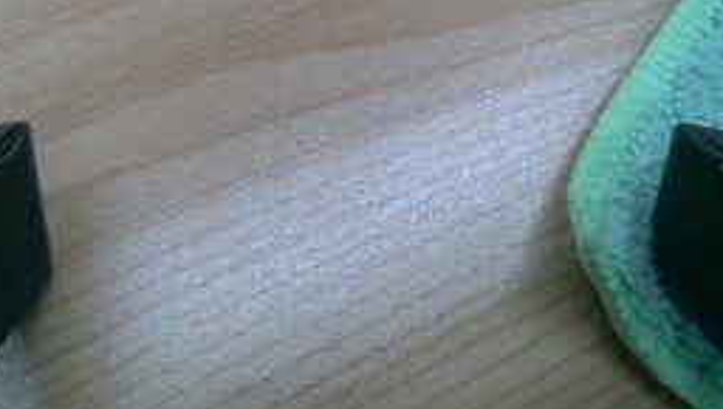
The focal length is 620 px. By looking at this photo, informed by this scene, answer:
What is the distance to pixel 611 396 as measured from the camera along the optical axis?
3.75 inches

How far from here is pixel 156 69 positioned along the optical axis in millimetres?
105

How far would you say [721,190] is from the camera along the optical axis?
0.078 metres

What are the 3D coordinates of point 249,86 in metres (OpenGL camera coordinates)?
(-0.020, 0.021, -0.105)

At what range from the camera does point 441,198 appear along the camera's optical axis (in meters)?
0.102

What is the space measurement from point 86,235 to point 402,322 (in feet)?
0.168

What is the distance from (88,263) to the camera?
9.3cm

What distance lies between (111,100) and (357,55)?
0.044m

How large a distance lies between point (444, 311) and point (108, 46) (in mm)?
74

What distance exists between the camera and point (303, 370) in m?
0.091

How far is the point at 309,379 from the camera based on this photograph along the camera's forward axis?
0.091 metres

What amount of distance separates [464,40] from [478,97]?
1.2 centimetres

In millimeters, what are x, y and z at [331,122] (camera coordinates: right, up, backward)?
(-5, 14, -105)

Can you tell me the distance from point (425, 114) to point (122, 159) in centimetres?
5.2

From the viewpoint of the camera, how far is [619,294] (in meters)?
0.088

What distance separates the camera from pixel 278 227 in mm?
98

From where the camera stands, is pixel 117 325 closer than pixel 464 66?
Yes

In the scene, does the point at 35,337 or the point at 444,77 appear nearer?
the point at 35,337

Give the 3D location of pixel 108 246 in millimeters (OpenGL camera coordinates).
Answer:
(-40, -7, -94)

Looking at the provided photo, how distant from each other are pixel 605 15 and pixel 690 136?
4.4 cm
